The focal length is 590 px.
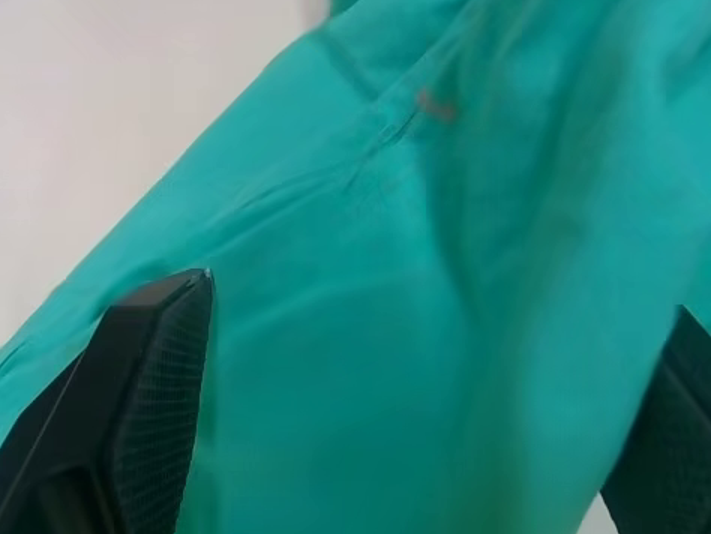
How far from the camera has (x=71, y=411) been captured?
64mm

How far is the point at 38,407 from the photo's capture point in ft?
0.213

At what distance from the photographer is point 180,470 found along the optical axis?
82mm

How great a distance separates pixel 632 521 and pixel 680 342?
0.022 metres

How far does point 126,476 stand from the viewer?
0.065 m

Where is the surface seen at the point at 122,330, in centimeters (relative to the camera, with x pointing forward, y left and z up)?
(7.4, 3.0, -0.8)

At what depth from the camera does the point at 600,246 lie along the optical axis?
0.238ft

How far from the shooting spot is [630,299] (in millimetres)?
71

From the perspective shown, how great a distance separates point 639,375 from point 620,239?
0.053 feet

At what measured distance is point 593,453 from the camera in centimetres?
7.2

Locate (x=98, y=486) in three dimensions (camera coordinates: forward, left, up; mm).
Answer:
(61, 27, -23)

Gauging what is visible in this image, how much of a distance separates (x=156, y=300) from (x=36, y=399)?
0.020 metres

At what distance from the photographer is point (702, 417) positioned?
2.59 inches

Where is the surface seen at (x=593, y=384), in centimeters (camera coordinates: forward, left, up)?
(7.1, -2.8, -1.4)

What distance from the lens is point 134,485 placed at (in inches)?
2.61
